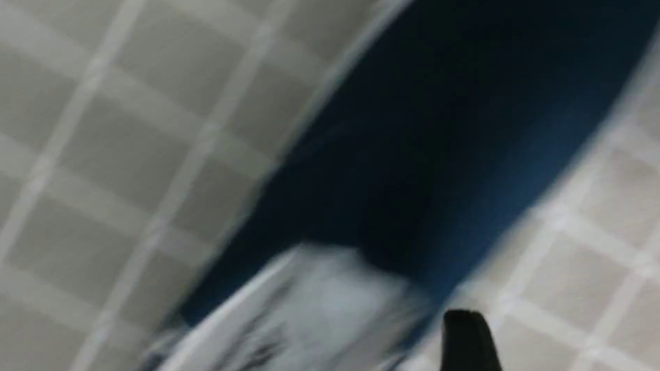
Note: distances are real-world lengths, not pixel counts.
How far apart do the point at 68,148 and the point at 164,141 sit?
36mm

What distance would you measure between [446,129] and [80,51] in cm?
14.1

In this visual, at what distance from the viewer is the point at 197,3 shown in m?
0.243

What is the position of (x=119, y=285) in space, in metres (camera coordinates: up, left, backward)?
(-0.041, 0.085, -0.258)

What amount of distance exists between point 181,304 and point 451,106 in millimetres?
133

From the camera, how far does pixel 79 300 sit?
10.11 inches

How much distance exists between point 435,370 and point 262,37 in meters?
0.153

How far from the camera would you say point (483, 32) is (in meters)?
0.238

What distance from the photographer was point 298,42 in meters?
0.246

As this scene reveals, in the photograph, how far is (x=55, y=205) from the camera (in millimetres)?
252

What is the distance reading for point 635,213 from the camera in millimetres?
254

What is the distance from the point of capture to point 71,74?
246 millimetres

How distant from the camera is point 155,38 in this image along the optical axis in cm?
24.4

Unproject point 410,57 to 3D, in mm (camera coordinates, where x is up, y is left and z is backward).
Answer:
(49, -31, -241)
